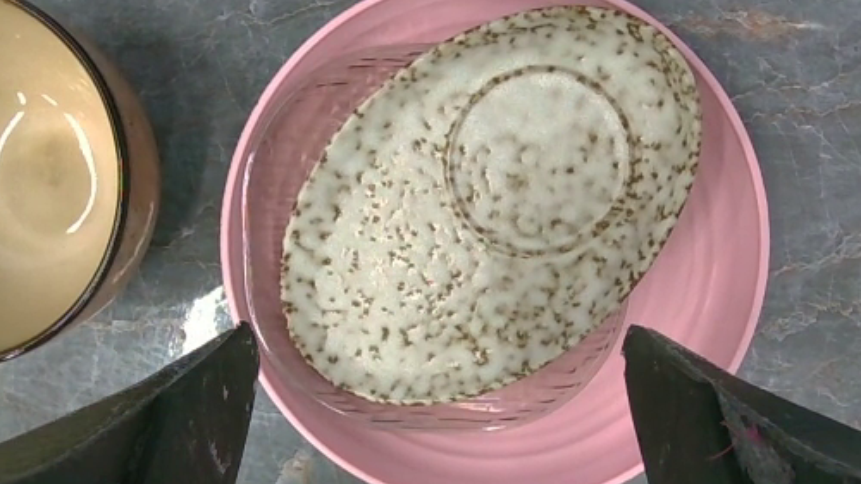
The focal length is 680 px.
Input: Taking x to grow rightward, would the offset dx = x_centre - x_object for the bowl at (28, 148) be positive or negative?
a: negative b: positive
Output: b: positive
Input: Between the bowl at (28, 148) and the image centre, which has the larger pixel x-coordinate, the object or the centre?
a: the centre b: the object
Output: a: the centre
